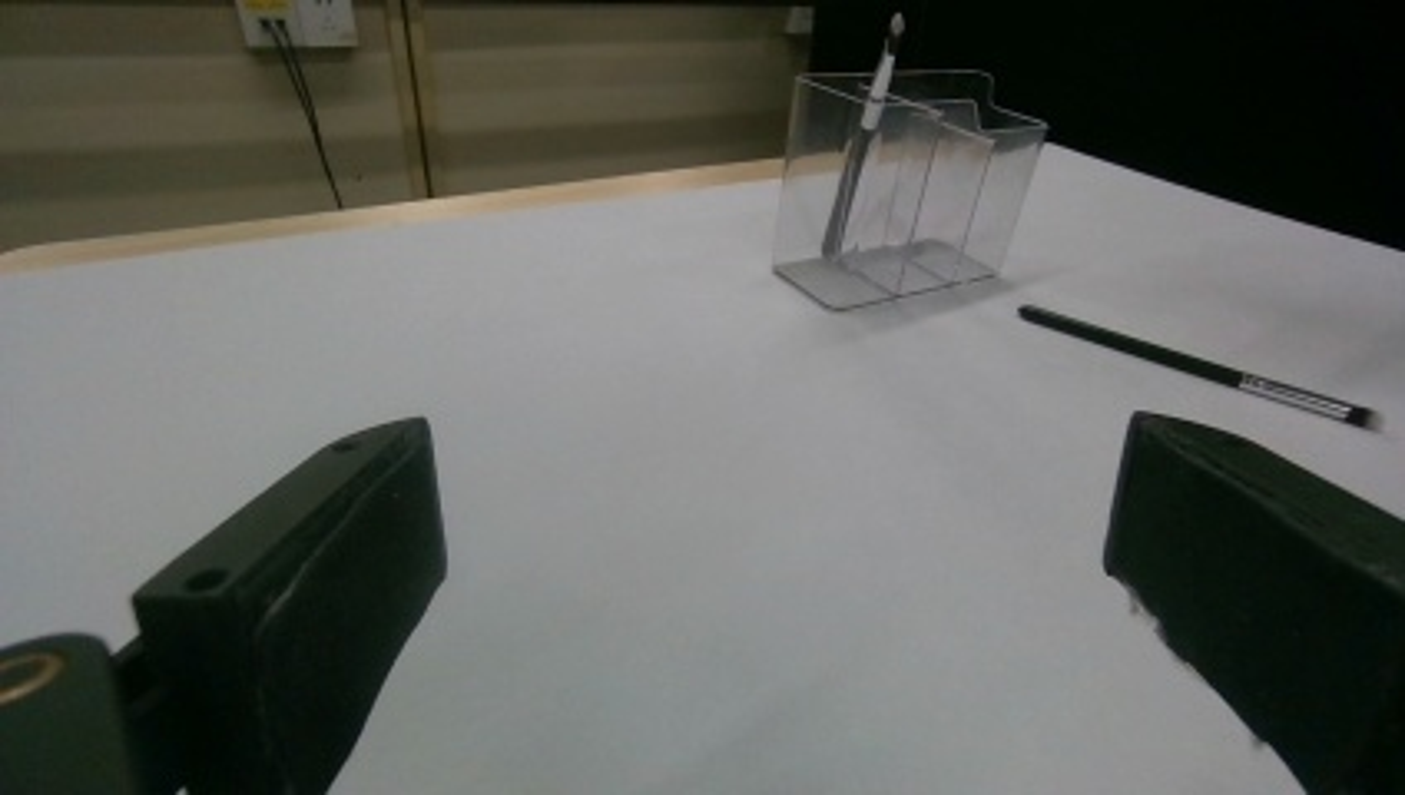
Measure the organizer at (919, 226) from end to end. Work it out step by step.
Physical size ≈ 12.2 cm
Opposite edges: (895, 297), (925, 74)
Size in pixels = √((925 − 895)² + (297 − 74)²) = 225 px
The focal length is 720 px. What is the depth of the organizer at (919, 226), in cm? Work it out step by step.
Depth = focal length × physical size ÷ size in pixels = 720 × 12.2 ÷ 225 = 39.0 cm
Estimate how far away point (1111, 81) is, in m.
1.085
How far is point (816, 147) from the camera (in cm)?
33.9
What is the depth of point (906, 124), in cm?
31.6
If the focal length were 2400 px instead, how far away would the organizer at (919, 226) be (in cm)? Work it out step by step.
Depth = focal length × physical size ÷ size in pixels = 2400 × 12.2 ÷ 225 = 130.1 cm
